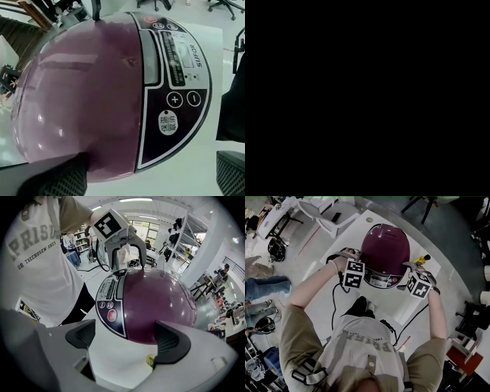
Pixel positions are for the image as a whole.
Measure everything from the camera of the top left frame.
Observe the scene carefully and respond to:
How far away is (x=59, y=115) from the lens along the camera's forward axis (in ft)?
0.347

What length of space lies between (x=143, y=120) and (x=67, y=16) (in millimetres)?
2958

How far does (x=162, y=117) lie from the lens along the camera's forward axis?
0.306 feet

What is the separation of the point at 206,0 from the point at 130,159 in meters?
2.469

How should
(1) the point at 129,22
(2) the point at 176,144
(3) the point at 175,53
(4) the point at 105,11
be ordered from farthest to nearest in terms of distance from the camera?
1. (4) the point at 105,11
2. (1) the point at 129,22
3. (3) the point at 175,53
4. (2) the point at 176,144

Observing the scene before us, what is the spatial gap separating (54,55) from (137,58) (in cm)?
9.9

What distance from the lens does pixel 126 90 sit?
0.106 metres

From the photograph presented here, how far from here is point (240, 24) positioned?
0.905 meters

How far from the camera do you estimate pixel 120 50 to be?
130 millimetres

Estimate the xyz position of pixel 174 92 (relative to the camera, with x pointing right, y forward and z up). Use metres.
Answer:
(0.048, 0.098, 0.005)

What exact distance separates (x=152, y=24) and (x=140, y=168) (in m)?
0.173

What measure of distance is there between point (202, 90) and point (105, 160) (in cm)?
11.3

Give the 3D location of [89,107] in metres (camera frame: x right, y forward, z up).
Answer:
(-0.030, 0.107, -0.009)

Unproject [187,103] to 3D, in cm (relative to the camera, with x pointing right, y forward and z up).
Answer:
(6.0, 9.4, -0.5)

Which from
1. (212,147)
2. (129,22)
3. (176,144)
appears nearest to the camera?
(176,144)

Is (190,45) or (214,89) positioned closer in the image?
(190,45)

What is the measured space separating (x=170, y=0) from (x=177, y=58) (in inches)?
3.84

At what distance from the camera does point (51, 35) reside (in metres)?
2.028

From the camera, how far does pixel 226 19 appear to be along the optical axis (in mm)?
1013

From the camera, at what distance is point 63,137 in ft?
0.332

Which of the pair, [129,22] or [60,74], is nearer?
[60,74]

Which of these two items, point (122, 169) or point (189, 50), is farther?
point (189, 50)

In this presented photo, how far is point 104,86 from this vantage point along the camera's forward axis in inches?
4.73
